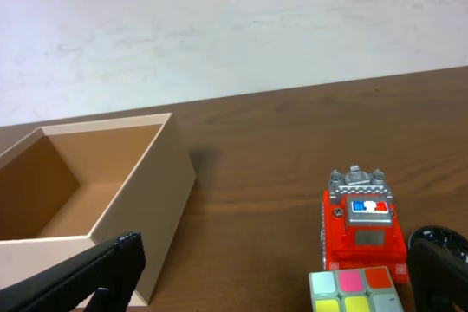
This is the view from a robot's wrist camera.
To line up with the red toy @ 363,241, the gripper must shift right.
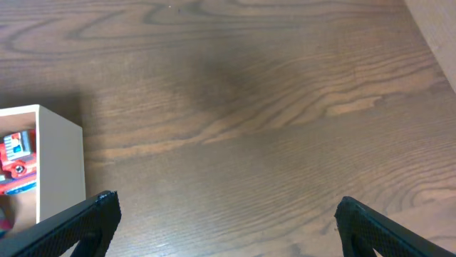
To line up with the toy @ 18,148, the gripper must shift left.
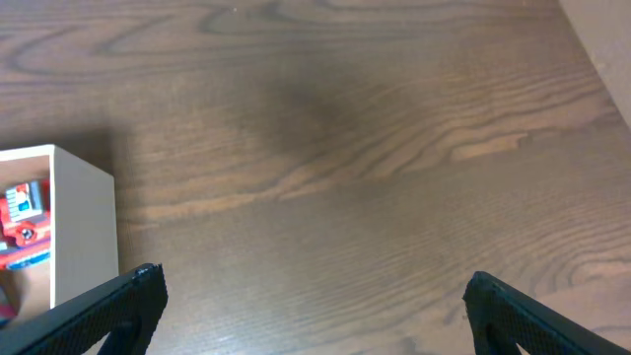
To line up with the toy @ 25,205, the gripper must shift left.
